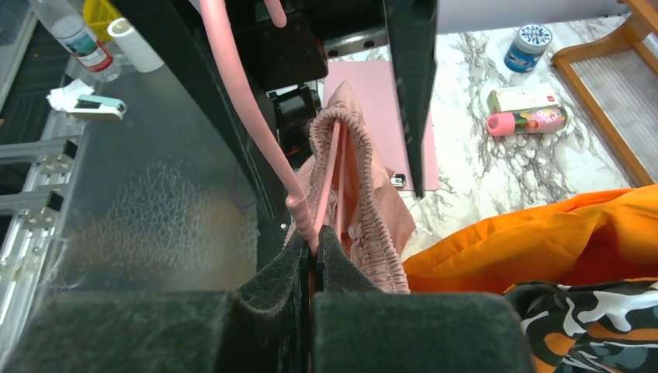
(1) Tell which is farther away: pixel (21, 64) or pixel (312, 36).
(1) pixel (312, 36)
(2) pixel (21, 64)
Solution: (2)
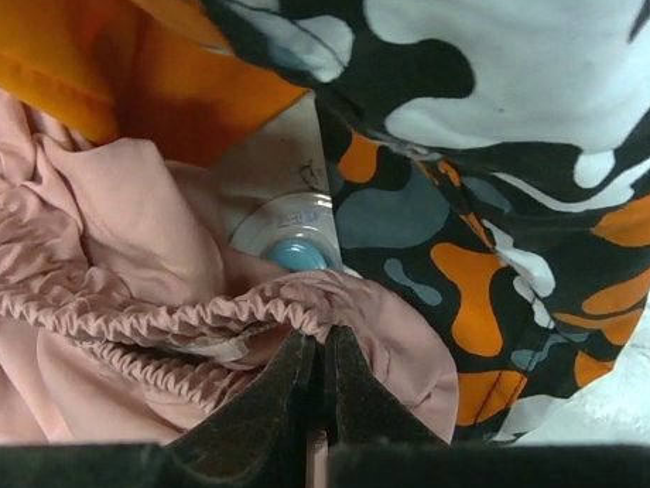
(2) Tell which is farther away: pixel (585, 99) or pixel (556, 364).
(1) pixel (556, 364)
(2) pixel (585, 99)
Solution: (1)
